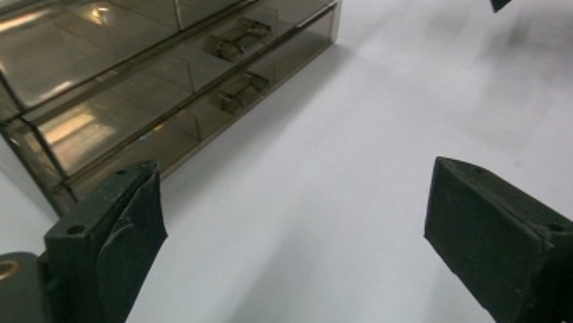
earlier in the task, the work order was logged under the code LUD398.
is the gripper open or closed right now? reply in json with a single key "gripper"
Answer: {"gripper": "open"}
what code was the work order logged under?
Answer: the work order was logged under LUD398.
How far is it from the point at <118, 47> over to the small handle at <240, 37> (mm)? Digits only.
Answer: 70
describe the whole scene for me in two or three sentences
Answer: a see-through, smoky brown set of drawers with small handles sits on a plain white surface at the upper left. two dark gripper fingers reach in from the left and right sides, with empty surface between them. a bit of something dark pokes in at the top right corner.
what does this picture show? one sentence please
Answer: it's a close view from a gripper over a white surface, with a tinted, see-through drawer unit off to the upper left.
